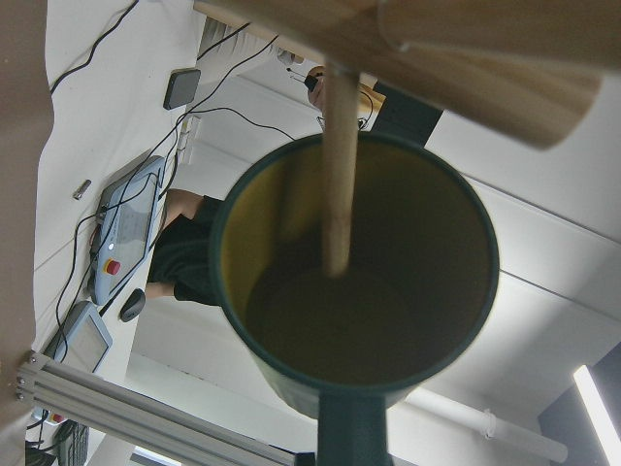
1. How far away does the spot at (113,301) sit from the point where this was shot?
1.142 meters
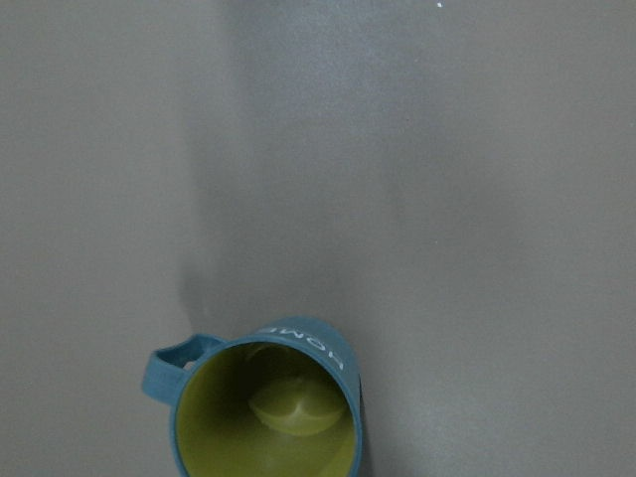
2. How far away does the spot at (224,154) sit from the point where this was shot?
0.305 meters
